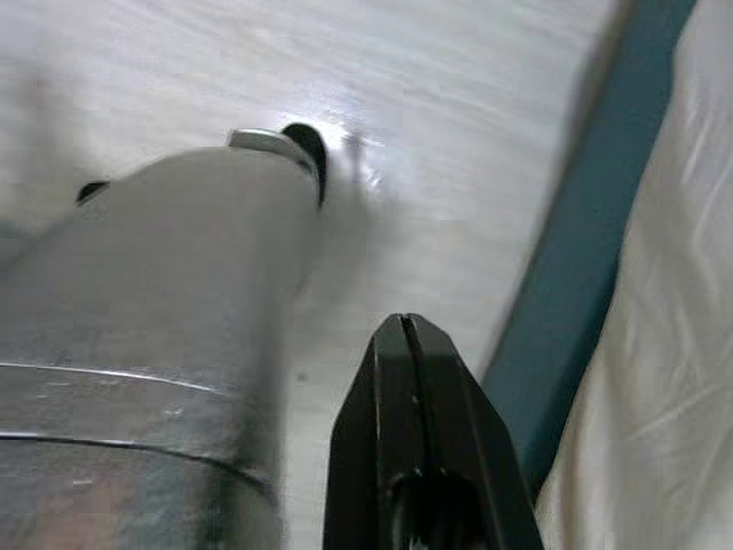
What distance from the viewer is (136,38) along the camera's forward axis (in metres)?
0.511

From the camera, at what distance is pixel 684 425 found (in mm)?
279

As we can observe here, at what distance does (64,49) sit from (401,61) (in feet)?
1.207

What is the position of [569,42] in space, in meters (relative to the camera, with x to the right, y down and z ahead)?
(0.236, -0.257, 0.537)

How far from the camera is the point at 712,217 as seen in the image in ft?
0.975

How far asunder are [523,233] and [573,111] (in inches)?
6.15

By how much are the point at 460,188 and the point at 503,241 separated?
3.58 inches

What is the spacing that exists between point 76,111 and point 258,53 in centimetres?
21.6

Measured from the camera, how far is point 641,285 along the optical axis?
35.0 centimetres

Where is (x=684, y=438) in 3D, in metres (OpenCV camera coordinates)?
(0.191, 0.103, 0.277)

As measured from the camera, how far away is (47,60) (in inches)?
20.01

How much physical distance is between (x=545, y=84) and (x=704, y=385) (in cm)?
39.8

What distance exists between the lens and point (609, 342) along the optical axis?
1.221 feet

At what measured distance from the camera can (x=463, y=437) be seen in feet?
0.227

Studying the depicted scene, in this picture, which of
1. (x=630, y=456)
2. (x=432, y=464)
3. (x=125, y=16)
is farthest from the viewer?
(x=125, y=16)

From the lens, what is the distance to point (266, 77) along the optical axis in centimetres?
52.6

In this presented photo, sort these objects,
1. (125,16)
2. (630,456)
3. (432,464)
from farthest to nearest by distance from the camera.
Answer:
(125,16)
(630,456)
(432,464)

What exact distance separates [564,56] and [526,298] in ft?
0.957

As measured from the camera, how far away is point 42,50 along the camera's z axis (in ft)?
1.658

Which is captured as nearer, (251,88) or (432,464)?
(432,464)

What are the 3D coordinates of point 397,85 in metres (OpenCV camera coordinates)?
(0.037, -0.207, 0.535)

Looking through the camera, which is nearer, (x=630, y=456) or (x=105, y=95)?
(x=630, y=456)

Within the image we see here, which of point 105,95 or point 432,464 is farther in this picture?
point 105,95
